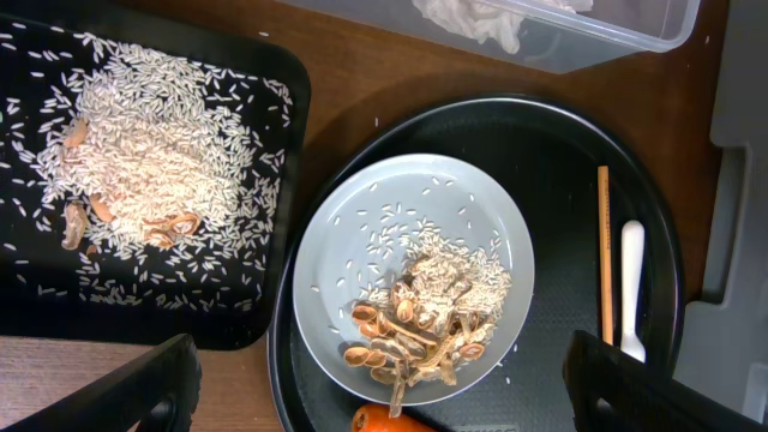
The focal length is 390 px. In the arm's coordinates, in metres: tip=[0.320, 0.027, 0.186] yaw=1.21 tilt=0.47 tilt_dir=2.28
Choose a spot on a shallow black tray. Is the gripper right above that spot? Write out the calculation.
Shallow black tray: pixel (36, 276)
Spot straight below the gripper: (321, 253)
Gap right in the image ≈ -0.176 m
Gap up in the image ≈ -0.011 m
Image right, in the arm's axes = (cos(yaw), sin(yaw)) = (cos(1.21), sin(1.21)) = (0.353, 0.936)
Image up, in the arm's axes = (-sin(yaw), cos(yaw)) = (-0.936, 0.353)
Move = gap right × image right + gap up × image up = -0.176 × (0.353, 0.936) + (-0.011) × (-0.936, 0.353) = (-0.052, -0.169) m
New position = tip + move = (0.320, 0.027) + (-0.052, -0.169) = (0.268, -0.142) m
Length of the move = √((-0.052)² + (-0.169)²) = 0.177 m
Lined up (within 0.02 m)? 0.177 ≥ 0.02, so no
